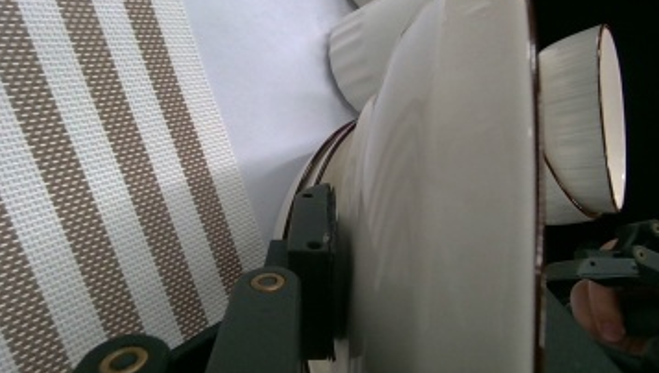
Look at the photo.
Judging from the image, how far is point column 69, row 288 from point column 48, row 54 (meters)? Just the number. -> 0.074
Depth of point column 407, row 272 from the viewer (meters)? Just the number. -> 0.060
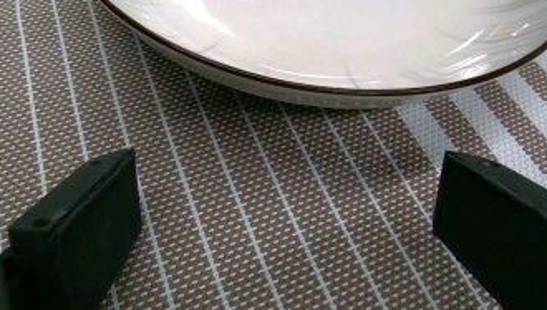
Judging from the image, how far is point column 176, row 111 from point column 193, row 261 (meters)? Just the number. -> 0.048
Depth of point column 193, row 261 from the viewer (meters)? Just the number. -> 0.095
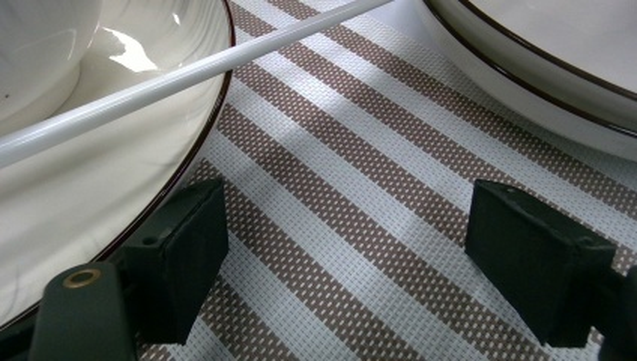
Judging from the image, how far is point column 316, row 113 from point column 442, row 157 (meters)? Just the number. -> 0.050
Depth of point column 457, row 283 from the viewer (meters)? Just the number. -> 0.096
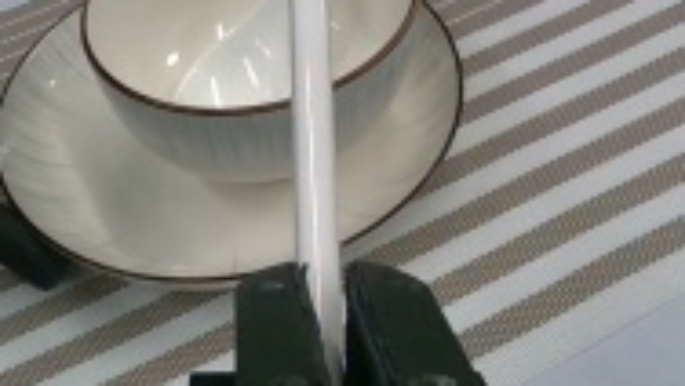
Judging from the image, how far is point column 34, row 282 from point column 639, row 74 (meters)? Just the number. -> 0.255
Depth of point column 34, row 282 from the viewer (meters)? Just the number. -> 0.283
